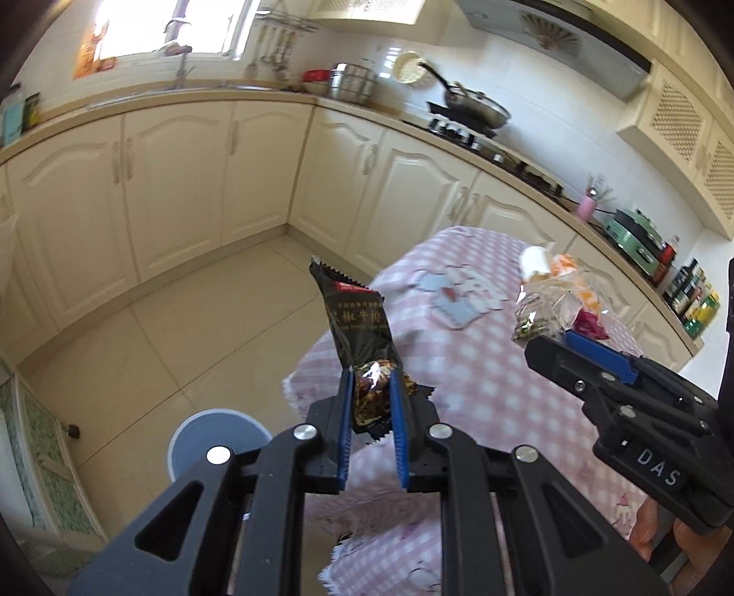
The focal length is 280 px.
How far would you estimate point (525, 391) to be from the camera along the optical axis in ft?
0.648

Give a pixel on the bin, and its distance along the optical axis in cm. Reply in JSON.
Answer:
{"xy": [216, 436], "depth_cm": 53.9}

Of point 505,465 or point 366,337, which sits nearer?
point 505,465

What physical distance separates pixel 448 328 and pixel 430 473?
0.167m

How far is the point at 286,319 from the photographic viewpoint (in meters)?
1.090

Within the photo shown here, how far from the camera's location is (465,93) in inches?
33.48

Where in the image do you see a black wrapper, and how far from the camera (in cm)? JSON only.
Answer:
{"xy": [363, 339], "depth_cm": 13.8}

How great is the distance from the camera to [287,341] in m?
1.020

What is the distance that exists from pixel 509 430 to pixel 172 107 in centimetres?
108.0

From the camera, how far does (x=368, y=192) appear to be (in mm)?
1138

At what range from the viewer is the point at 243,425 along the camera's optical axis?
52.7 cm

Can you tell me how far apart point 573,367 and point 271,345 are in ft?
3.260

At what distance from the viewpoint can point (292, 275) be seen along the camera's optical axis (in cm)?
129.2

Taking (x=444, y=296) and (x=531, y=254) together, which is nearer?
(x=444, y=296)

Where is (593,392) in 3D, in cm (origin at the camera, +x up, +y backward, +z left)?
(-3.6, -8.6, -9.4)

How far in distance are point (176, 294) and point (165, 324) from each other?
169 millimetres

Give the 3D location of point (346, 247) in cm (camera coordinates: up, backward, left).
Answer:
(27.9, -133.1, 11.0)

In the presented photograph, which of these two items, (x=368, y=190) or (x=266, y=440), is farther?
(x=368, y=190)

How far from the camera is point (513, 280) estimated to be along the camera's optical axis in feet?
1.121
